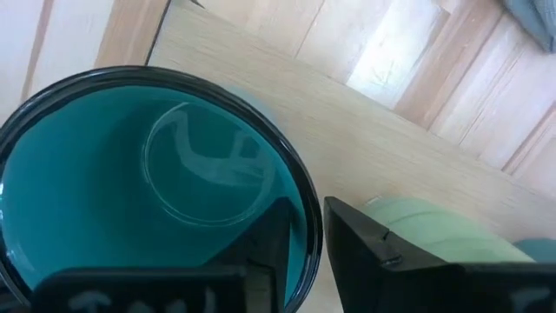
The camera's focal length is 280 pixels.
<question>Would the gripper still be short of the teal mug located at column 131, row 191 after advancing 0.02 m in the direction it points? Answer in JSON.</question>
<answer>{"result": true}</answer>
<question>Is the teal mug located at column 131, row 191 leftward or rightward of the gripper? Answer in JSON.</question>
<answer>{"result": "left"}</answer>
